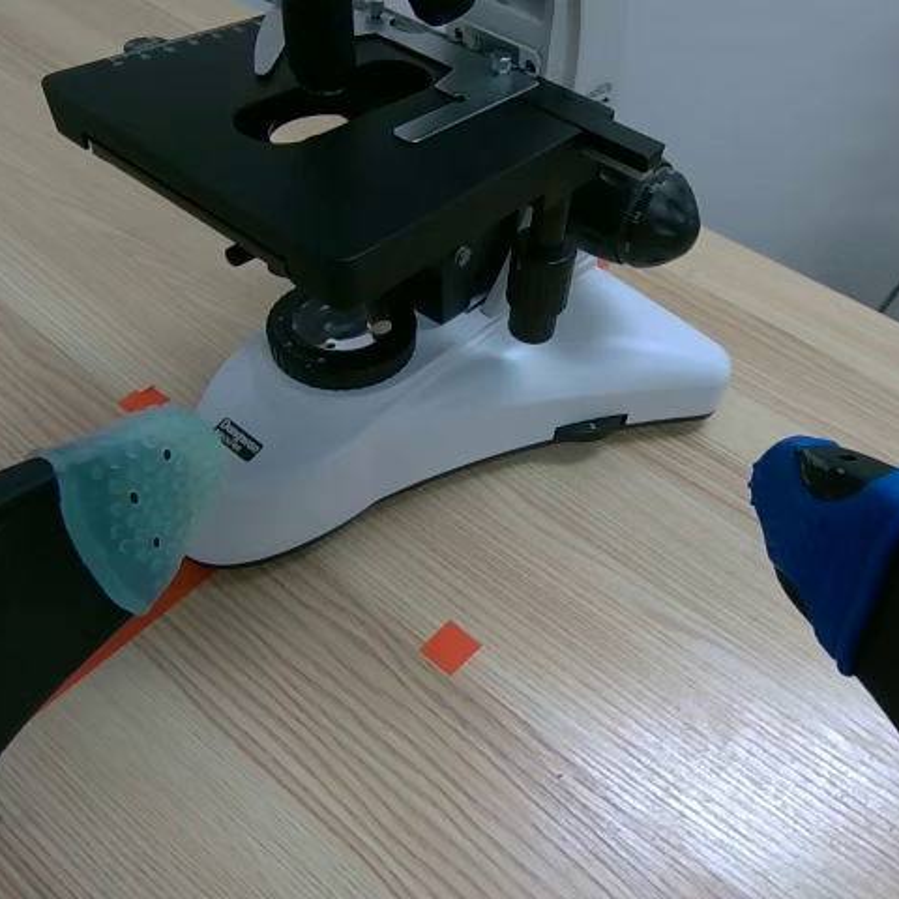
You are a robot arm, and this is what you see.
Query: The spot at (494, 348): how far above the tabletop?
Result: 6.5 cm
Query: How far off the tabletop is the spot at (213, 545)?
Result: 2.3 cm
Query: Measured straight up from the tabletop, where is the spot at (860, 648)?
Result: 21.9 cm
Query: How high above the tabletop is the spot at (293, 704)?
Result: 0.0 cm
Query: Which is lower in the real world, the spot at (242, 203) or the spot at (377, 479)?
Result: The spot at (377, 479)
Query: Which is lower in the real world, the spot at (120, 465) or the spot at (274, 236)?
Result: The spot at (274, 236)
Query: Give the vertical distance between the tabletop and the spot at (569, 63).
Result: 18.0 cm
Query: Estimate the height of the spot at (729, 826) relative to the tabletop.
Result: 0.0 cm
